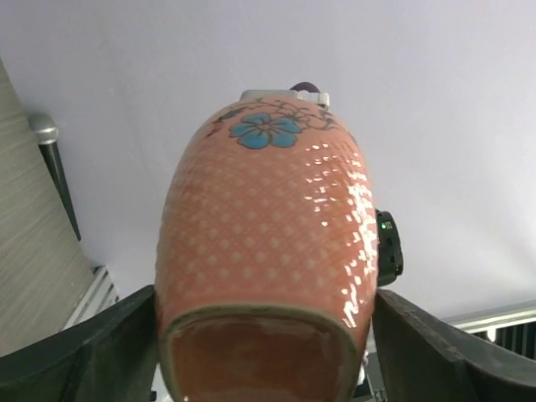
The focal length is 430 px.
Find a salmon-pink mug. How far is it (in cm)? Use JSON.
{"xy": [267, 261], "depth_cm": 10.7}
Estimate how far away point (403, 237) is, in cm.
83.6
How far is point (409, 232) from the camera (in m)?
0.833
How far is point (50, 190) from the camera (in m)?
0.692
